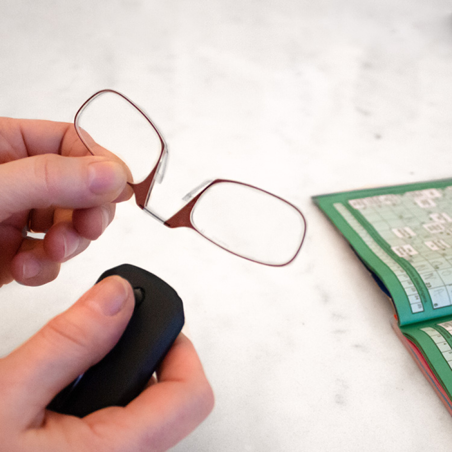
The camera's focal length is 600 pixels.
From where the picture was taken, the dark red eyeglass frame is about 23.9 cm away.
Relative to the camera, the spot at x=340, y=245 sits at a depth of 29.4 cm.
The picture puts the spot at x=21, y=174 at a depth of 19.1 cm.
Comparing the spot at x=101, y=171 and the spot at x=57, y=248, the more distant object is the spot at x=57, y=248.
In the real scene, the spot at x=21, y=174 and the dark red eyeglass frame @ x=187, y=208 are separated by 7.0 cm, point to point.
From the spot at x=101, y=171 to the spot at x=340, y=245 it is 13.8 cm.
